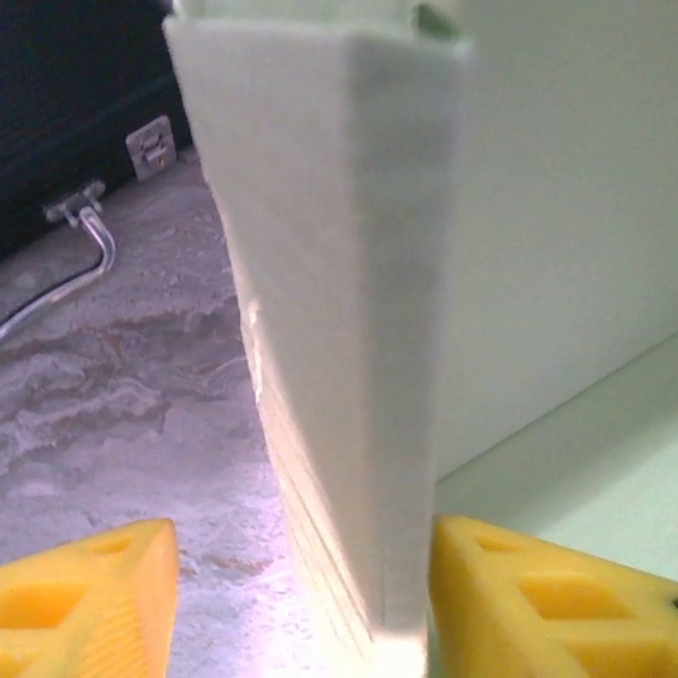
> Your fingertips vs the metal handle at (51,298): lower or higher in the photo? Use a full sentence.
The fingertips are lower in the photo.
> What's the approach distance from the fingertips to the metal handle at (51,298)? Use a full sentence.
The forward offset of the metal handle at (51,298) from the gripper's fingertips along the gripper's axis is 21.4 cm.
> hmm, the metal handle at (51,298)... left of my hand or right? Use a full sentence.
Relative to the gripper, the metal handle at (51,298) is on the left.
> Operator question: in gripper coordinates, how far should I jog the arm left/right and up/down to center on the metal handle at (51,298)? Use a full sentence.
The alignment correction needed for the metal handle at (51,298) in the end effector's frame is 13.6 cm to the left and 3.9 cm down.
